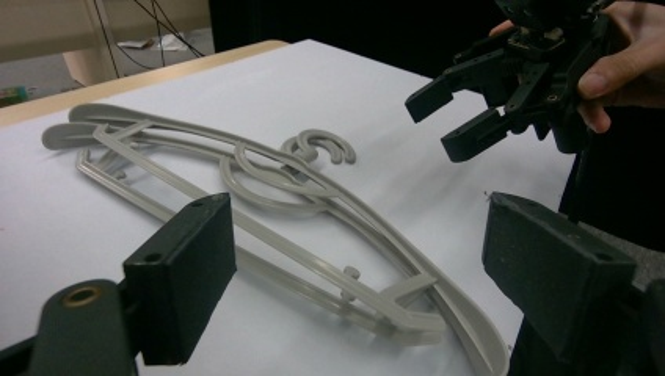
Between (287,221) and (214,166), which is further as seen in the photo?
(214,166)

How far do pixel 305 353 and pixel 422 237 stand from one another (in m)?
0.144

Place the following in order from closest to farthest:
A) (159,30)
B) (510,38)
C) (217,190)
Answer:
(510,38), (217,190), (159,30)

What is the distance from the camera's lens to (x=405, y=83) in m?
0.573

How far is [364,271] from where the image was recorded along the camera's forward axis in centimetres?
25.9

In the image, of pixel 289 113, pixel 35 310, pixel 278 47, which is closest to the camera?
pixel 35 310

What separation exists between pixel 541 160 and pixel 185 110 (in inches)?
17.60

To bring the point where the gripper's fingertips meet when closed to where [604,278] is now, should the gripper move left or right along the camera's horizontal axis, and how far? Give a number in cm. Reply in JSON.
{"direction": "right", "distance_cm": 4.2}

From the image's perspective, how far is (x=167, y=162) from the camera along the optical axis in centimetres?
33.7

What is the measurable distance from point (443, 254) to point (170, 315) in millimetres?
252

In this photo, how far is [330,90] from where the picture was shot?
0.521 metres

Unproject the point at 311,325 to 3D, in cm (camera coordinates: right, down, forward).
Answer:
(-1.4, 8.9, 22.0)

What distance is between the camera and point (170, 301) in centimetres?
6.6

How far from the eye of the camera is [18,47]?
129.0 centimetres

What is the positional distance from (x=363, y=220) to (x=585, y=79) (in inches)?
7.49

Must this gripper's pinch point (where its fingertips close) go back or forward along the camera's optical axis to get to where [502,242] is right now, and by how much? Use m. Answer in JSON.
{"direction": "back", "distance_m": 0.021}

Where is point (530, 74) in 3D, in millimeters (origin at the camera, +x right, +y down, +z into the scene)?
(140, -80, 238)

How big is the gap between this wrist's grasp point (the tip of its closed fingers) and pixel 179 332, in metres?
0.064

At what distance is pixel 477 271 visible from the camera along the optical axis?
27.3cm

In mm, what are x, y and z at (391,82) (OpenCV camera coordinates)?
(99, -179, 575)

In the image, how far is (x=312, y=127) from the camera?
1.394 feet

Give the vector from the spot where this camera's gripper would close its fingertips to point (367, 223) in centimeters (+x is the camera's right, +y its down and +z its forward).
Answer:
(2.0, 2.2, 17.8)

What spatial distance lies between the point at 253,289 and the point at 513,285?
0.608 ft

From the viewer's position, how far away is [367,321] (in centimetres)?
21.1

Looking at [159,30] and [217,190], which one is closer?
[217,190]

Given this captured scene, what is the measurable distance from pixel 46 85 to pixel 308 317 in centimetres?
232.8

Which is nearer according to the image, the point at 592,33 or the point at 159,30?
the point at 592,33
